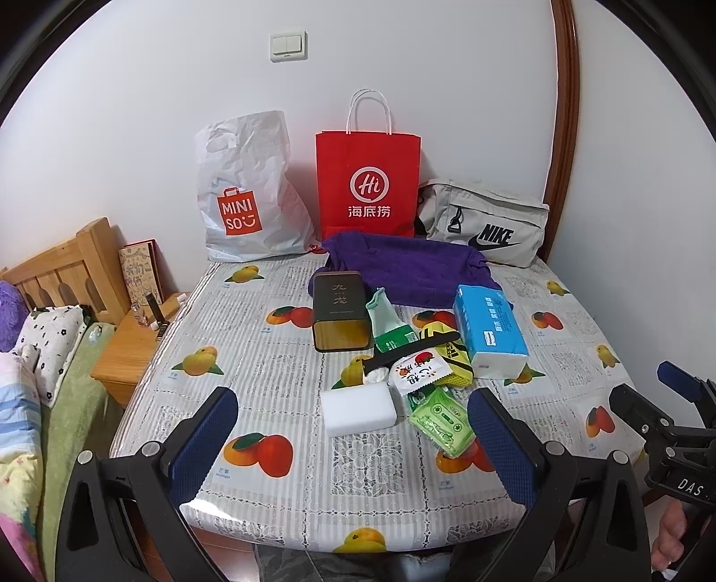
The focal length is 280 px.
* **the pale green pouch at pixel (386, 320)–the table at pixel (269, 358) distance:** 0.182 metres
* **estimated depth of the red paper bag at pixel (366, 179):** 0.555 metres
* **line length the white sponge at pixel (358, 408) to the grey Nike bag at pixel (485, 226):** 0.517 metres
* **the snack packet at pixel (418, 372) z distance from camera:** 0.305 metres
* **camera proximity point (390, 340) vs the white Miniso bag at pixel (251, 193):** point (390, 340)
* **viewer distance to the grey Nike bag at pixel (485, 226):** 0.574 metres
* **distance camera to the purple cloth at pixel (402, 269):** 0.574 metres
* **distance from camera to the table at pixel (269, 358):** 0.387 metres
